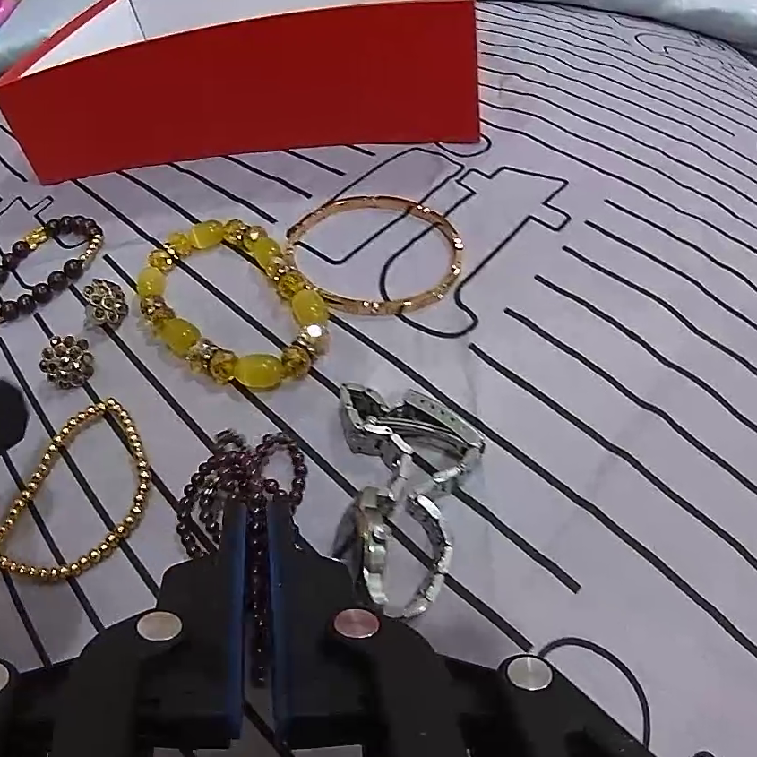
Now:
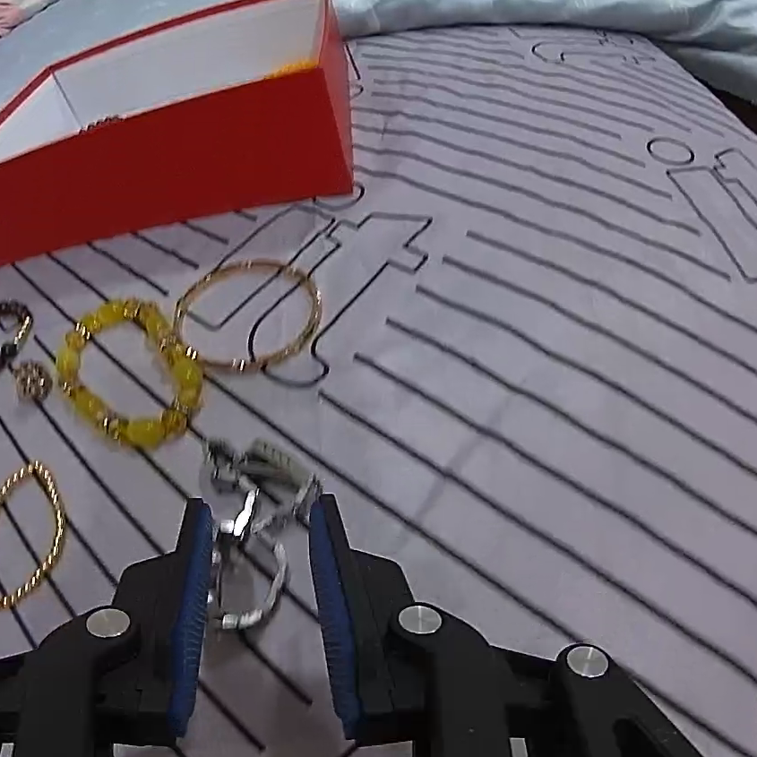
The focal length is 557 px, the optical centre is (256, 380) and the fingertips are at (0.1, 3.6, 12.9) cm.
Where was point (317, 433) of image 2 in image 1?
[471, 390]
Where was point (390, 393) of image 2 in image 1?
[548, 355]
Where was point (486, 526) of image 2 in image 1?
[659, 511]
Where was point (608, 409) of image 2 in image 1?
out of view
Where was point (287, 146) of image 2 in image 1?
[416, 79]
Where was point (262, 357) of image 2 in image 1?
[399, 300]
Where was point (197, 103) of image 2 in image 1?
[316, 19]
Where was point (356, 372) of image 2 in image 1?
[508, 327]
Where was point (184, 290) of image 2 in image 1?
[295, 219]
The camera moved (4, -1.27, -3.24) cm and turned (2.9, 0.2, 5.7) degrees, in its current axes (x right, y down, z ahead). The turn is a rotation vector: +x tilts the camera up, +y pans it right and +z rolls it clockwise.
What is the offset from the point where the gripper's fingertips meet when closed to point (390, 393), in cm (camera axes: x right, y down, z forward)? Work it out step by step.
In image 1: (548, 355)
Lens distortion: too large to triangulate
Depth by eye ≈ 17.9 cm
Right of the camera = (x − centre x) × depth ÷ focal length = (390 − 256) × 17.9 ÷ 557 = 4.3 cm
Down from the camera = (y − centre y) × depth ÷ focal length = (393 − 380) × 17.9 ÷ 557 = 0.4 cm
Offset = (right, down, depth) − fingertips = (4.3, 0.4, 17.9) − (0.1, 3.6, 12.9) = (4.2, -3.2, 5.0) cm
If I closed now, would that point be between the fingertips? no
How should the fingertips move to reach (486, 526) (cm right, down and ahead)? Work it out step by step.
In image 1: (659, 511)
Lens distortion: too large to triangulate
Depth by eye ≈ 14.3 cm
Right of the camera ≈ 6.5 cm
Down from the camera ≈ 4.1 cm
Offset = (right, down, depth) − fingertips = (6.5, 4.1, 14.3) − (0.1, 3.6, 12.9) = (6.4, 0.5, 1.4) cm
If I closed now, would that point be between the fingertips? no
